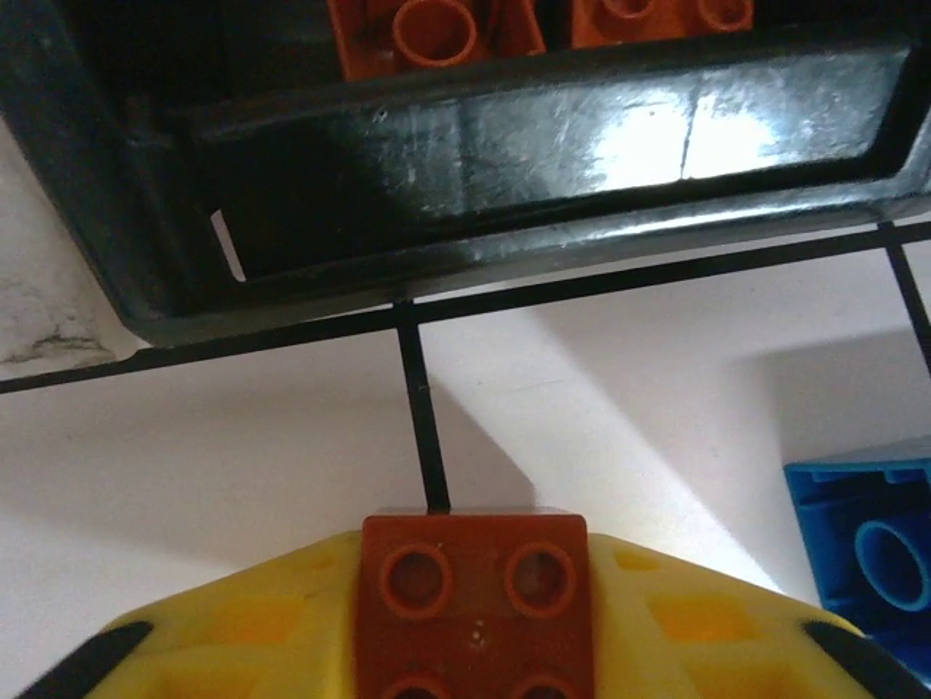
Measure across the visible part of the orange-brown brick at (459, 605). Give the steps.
True size ≈ 3.1 cm
Edge pixels: (355, 605), (591, 605)
Apparent size = 591 - 355 = 236 px
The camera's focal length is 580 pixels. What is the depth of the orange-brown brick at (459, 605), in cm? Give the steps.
Distance = focal length · true size / apparent size = 580 · 3.1 / 236 = 7.6 cm
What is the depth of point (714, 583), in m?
0.073
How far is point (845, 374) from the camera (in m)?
0.109
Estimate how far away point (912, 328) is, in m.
0.112
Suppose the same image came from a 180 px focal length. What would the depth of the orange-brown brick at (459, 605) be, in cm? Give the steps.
Distance = focal length · true size / apparent size = 180 · 3.1 / 236 = 2.4 cm
